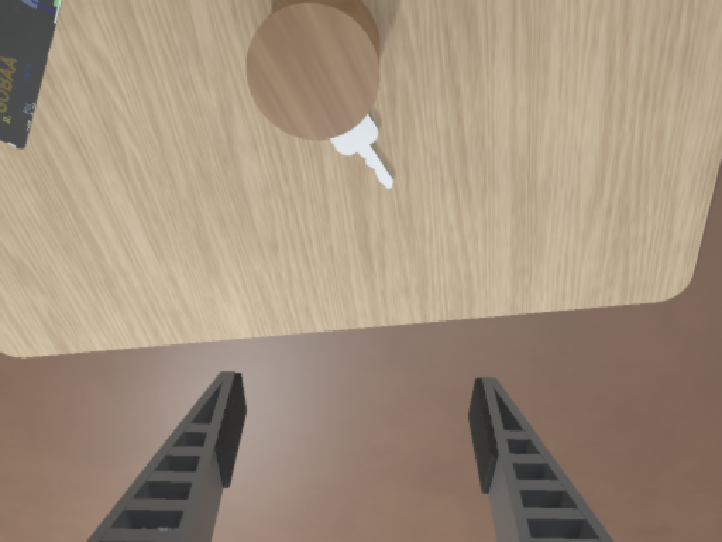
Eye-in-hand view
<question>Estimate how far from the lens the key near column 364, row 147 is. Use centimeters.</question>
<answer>27.8</answer>
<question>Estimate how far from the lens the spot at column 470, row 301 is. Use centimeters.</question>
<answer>33.5</answer>
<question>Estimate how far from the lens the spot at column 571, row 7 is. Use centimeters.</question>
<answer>24.1</answer>
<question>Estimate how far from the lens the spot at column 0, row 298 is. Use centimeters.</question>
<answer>34.6</answer>
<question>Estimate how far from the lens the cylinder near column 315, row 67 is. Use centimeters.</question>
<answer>21.4</answer>
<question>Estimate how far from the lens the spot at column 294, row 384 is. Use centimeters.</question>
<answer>38.6</answer>
